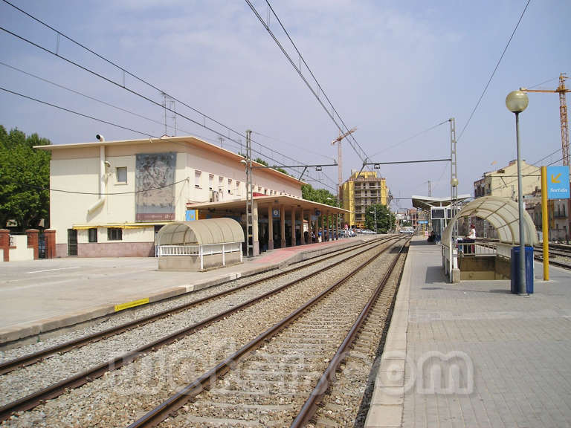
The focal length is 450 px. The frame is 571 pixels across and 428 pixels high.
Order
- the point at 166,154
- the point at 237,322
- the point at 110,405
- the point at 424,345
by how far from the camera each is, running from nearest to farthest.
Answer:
the point at 110,405 < the point at 424,345 < the point at 237,322 < the point at 166,154

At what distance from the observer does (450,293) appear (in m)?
11.0

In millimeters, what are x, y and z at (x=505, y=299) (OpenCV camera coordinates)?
(4851, 1880, 9914)

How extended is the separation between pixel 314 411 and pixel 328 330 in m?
3.80

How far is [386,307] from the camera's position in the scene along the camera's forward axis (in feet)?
35.1

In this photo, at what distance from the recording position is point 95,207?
3275 centimetres

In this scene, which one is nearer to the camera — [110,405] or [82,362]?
[110,405]

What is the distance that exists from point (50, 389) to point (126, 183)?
29.3m

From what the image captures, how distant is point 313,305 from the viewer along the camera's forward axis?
35.8 ft

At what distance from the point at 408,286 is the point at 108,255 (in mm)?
25618

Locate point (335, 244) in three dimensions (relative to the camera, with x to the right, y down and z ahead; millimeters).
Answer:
(4666, 2869, 41750)

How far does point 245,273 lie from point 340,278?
3.99 metres

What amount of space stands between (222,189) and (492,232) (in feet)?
144

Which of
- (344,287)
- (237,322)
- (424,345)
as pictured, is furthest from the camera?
(344,287)

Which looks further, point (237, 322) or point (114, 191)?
point (114, 191)

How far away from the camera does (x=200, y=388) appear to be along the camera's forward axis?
5191 millimetres

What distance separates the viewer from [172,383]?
5527mm

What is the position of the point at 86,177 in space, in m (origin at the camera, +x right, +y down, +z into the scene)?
(-14.82, -2.69, 33.47)

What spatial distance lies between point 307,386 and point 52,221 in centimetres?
3398

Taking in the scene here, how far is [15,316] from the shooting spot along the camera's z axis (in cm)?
918

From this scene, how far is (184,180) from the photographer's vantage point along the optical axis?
31484mm

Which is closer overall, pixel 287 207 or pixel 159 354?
pixel 159 354

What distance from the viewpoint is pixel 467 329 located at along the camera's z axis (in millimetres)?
7211
